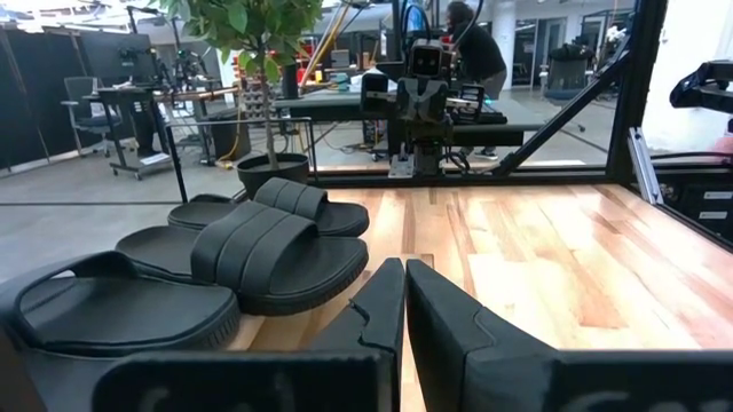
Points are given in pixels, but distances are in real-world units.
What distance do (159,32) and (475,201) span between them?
4425 mm

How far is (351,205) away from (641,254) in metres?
0.390

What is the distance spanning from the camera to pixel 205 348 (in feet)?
0.963

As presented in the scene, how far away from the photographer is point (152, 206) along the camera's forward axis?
8.823 feet

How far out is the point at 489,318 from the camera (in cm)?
6.9

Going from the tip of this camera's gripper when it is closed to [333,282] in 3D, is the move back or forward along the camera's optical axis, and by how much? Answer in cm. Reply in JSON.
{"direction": "forward", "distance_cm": 25.1}

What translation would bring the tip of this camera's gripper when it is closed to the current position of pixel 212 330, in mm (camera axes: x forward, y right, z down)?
(190, -138, 79)

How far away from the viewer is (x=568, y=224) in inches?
22.42

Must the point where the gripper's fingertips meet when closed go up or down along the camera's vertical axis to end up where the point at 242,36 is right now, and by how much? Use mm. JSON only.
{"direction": "up", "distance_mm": 294}

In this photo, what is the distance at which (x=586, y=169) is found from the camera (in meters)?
0.764

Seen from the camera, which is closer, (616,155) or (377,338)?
(377,338)

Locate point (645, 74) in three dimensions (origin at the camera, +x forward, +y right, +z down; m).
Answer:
(0.655, 0.491, -0.240)

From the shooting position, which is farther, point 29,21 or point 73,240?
point 29,21

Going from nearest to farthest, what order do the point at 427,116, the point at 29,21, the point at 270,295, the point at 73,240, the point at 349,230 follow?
1. the point at 270,295
2. the point at 349,230
3. the point at 427,116
4. the point at 73,240
5. the point at 29,21

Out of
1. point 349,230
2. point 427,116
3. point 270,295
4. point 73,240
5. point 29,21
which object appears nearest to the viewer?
point 270,295

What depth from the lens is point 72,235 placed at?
2326 millimetres

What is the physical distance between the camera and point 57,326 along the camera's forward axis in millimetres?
309

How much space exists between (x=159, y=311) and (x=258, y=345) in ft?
0.294

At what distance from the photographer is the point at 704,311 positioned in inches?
14.73

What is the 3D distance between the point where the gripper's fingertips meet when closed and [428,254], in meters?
0.415

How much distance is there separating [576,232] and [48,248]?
9.091 ft

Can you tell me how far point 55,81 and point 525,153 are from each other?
487.9 cm

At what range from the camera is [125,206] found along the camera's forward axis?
2710 millimetres

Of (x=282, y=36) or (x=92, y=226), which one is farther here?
(x=92, y=226)

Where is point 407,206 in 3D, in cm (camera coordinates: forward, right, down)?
(67.1, 6.7, -0.5)

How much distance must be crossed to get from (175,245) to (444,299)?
0.448 m

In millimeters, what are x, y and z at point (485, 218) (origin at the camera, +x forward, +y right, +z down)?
(610, 189, 14)
